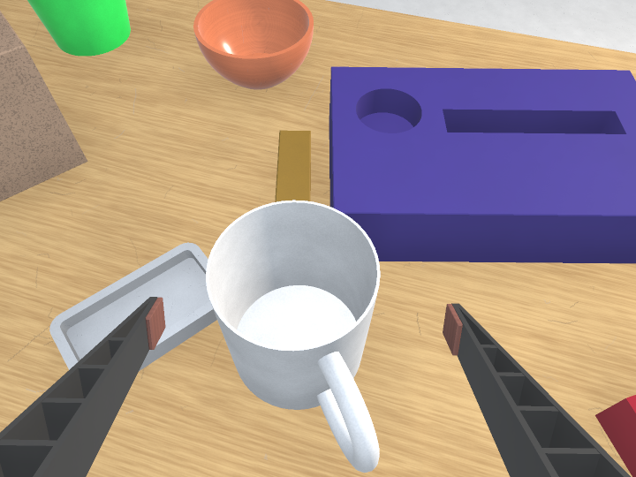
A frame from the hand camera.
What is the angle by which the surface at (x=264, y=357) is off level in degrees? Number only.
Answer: 90
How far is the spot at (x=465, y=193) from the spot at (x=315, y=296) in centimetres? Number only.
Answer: 10
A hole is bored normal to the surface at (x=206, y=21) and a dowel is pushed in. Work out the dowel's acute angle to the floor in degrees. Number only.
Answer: 7
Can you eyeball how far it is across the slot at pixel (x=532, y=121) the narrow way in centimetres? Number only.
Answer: 2
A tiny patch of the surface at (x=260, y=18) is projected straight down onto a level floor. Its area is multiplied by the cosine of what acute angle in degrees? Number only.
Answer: 67
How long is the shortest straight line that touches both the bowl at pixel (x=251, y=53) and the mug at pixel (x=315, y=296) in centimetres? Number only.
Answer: 16
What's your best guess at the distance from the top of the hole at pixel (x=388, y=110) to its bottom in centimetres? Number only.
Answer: 2
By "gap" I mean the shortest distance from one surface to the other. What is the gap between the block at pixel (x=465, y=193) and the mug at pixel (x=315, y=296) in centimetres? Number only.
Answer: 2
